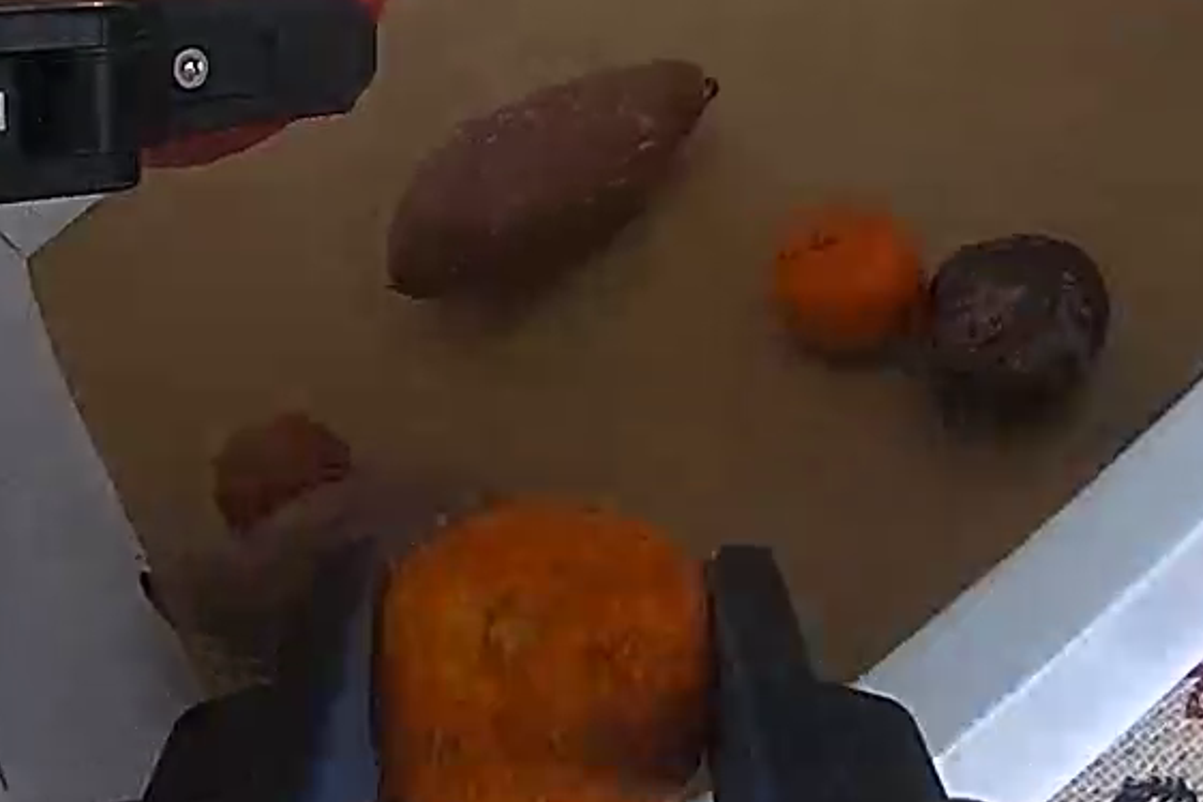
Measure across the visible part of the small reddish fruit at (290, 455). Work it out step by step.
True size ≈ 3.2 cm
Edges: (212, 497), (334, 433)
Size in the image = √((334 − 212)² + (497 − 433)²) = 138 px
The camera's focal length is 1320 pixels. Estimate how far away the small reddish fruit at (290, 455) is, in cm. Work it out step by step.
Distance = focal length × true size ÷ size in the image = 1320 × 3.2 ÷ 138 = 30.6 cm
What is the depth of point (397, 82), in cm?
38.8
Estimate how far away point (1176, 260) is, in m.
0.27
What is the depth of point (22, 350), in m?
0.34
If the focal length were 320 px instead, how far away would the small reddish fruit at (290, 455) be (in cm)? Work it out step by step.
Distance = focal length × true size ÷ size in the image = 320 × 3.2 ÷ 138 = 7.4 cm
